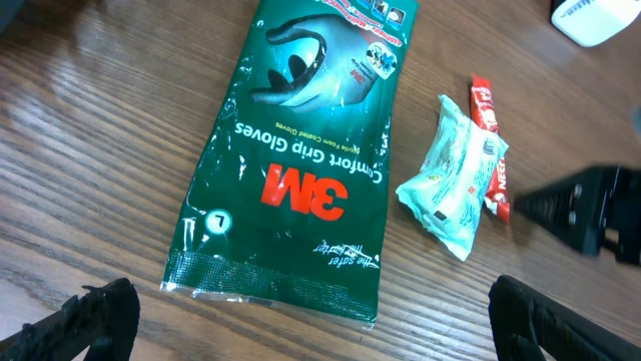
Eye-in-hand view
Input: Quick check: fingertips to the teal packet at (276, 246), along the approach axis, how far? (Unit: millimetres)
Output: 101 millimetres.
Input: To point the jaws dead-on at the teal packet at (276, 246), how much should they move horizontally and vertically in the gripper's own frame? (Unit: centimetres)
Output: Left by 2.8 centimetres, then down by 5.9 centimetres.
